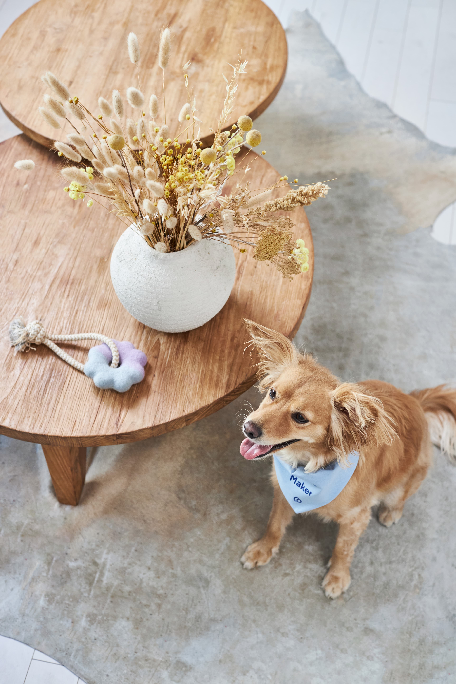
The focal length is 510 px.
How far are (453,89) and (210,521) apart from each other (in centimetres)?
285

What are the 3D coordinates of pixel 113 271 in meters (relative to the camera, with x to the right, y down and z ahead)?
(-0.28, -0.17, 1.25)

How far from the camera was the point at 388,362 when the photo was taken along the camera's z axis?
83.9 inches

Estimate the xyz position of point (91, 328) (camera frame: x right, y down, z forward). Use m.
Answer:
(-0.37, -0.04, 1.38)

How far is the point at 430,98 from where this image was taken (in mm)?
2990

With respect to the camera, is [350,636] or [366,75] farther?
[366,75]

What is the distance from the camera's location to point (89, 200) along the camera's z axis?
1.16 m

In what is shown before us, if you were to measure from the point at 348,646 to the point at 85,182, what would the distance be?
4.97 ft

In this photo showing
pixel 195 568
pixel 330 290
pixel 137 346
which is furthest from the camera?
pixel 330 290

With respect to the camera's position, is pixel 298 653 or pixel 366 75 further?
pixel 366 75

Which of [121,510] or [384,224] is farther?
[384,224]

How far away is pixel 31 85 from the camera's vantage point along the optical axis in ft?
5.99

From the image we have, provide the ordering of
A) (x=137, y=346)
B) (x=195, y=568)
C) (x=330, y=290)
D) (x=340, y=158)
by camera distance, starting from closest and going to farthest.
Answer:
1. (x=137, y=346)
2. (x=195, y=568)
3. (x=330, y=290)
4. (x=340, y=158)

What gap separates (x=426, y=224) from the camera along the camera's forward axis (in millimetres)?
2523

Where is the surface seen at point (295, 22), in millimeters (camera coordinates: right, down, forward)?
(438, -2061, 3279)

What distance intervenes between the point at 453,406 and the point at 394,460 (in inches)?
12.4

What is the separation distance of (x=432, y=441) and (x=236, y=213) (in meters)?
1.18

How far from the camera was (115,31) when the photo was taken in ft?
6.52

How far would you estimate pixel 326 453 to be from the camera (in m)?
1.24

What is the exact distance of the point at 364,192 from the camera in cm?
262

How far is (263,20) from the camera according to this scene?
6.76 feet

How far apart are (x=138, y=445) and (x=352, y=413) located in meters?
1.07

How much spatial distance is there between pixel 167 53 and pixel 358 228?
1.72 metres
